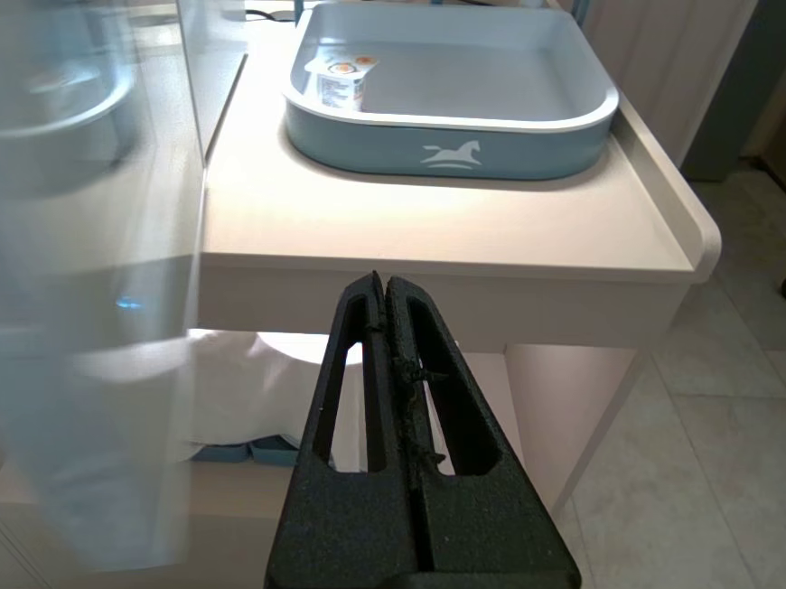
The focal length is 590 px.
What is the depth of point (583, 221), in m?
0.519
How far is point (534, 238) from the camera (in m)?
0.505
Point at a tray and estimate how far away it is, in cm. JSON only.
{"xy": [491, 96], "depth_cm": 69.9}
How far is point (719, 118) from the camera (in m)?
2.056
